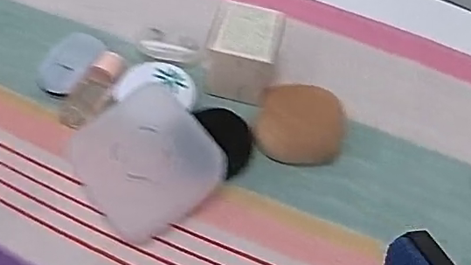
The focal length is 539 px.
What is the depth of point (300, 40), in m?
0.425
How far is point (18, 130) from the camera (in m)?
0.378
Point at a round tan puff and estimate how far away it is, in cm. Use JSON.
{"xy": [300, 125], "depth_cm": 35.7}
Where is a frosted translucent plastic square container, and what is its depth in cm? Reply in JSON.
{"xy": [145, 158], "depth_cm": 32.3}
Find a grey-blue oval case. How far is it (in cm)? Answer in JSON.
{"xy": [66, 61], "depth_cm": 40.3}
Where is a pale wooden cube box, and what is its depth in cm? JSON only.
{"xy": [244, 49], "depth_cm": 35.4}
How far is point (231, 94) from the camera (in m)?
0.381
